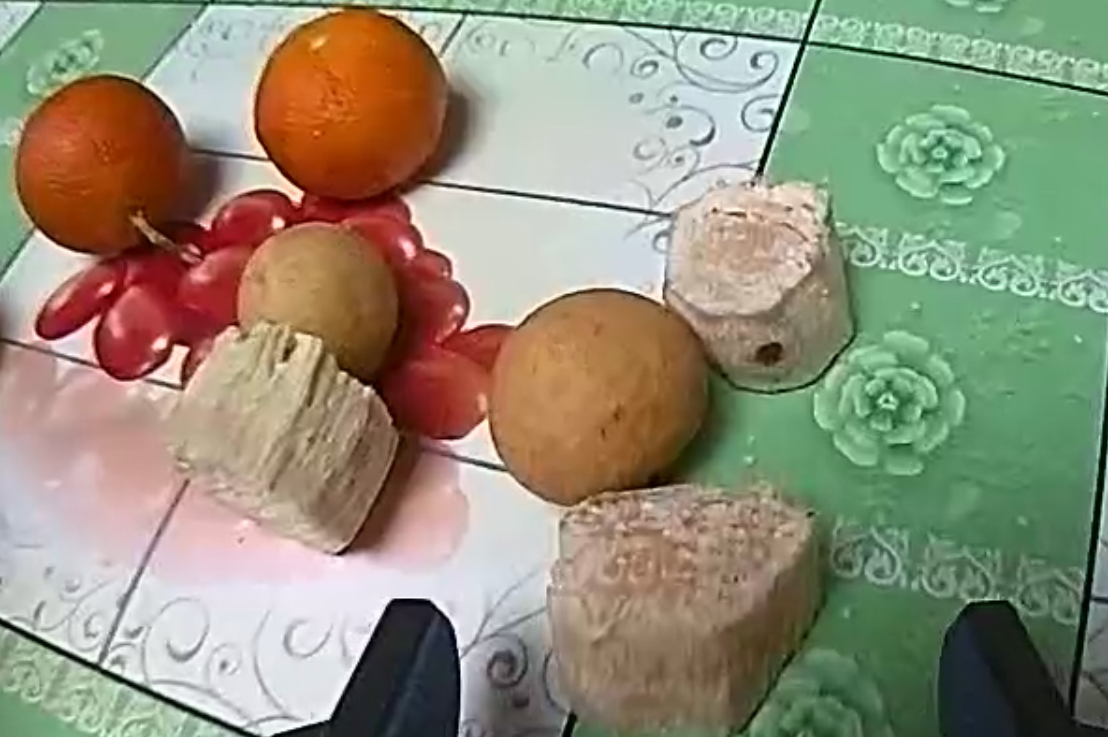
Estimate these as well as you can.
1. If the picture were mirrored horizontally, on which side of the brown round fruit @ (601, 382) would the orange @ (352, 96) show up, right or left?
Right
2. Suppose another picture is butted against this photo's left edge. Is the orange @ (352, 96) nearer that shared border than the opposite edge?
Yes
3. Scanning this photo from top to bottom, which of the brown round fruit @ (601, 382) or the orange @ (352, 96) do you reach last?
The brown round fruit
